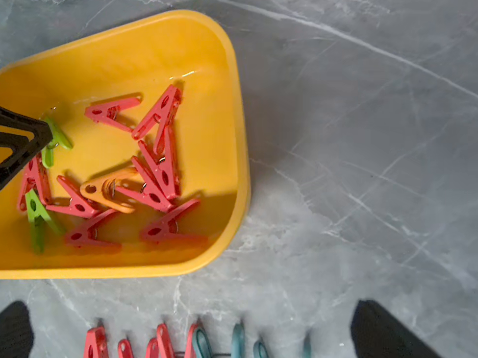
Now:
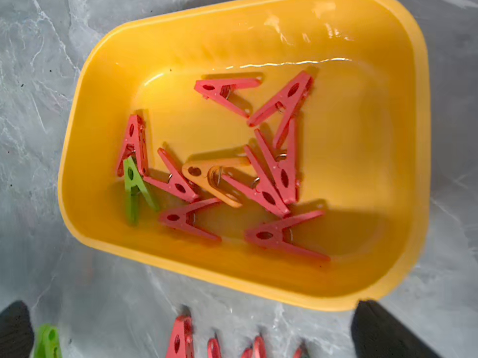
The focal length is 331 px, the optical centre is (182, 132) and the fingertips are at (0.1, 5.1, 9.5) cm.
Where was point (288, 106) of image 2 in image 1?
[162, 116]
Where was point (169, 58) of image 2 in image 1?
[58, 91]
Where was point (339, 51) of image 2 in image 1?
[194, 65]
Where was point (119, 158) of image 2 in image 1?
[21, 194]
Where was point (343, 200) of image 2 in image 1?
[216, 186]
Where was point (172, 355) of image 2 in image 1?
out of view
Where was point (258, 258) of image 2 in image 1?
[153, 252]
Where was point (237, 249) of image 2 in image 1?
[135, 250]
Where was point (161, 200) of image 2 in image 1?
[64, 223]
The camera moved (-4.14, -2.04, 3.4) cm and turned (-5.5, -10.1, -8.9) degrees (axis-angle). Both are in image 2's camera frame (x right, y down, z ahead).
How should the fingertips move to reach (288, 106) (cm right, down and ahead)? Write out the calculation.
Match in image 1: (162, 116)
Lens distortion: small
Corrected for the turn = (162, 116) rotated by (5.5, 10.1, 8.9) degrees = (226, 85)
Disparity in x = 226 - 288 = -62 px
Pixels from centre = 226 - 182 = 44 px
Depth = (focal length * move right - pixels from centre * move ahead) / disparity = (331 * (-4.14) - 44 * 3.4) / (-62) = (-1370.34 - 149.6) / (-62) = -1519.94 / (-62) = 24.5 cm
Right of the camera = (x - centre x) * depth / focal length = (288 - 182) * 24.5 / 331 = 7.8 cm
Down from the camera = (y - centre y) * depth / focal length = (106 - 132) * 24.5 / 331 = -1.9 cm
From the fingertips = (right, down, depth) - fingertips = (7.8, -1.9, 24.5) - (0.1, 5.1, 9.5) = (7.7, -7.0, 15.0) cm
Would closing now pinch that exact spot? no
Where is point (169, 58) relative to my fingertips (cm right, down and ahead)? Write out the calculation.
Match in image 1: (58, 91)
Lens distortion: small
Corrected for the turn = (58, 91) rotated by (5.5, 10.1, 8.9) degrees = (129, 47)
Disparity in x = 129 - 169 = -40 px
Pixels from centre = 129 - 182 = -53 px
Depth = (focal length * move right - pixels from centre * move ahead) / disparity = (331 * (-4.14) - (-53) * 3.4) / (-40) = (-1370.34 - (-180.2)) / (-40) = -1190.14 / (-40) = 29.8 cm
Right of the camera: about -1.2 cm
Down from the camera: about -6.2 cm
From the fingertips = (right, down, depth) - fingertips = (-1.2, -6.2, 29.8) - (0.1, 5.1, 9.5) = (-1.3, -11.3, 20.3) cm
Would closing now pinch that exact spot? no
